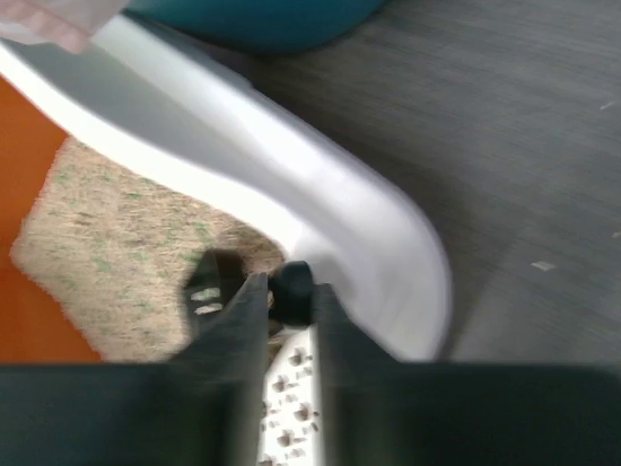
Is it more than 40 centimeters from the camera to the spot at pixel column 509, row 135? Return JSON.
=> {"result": false}
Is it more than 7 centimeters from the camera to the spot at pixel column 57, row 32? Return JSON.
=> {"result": true}
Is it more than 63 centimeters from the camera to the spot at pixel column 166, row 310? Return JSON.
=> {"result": false}
